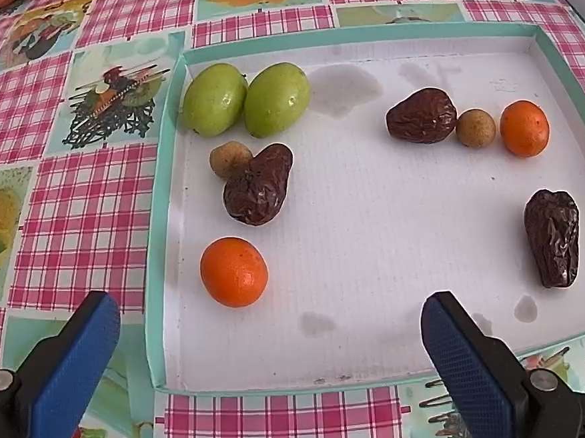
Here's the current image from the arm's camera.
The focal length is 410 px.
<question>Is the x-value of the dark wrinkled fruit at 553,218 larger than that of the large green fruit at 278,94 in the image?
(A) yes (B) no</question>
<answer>(A)</answer>
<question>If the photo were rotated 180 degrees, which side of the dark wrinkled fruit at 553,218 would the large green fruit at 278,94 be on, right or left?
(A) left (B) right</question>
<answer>(B)</answer>
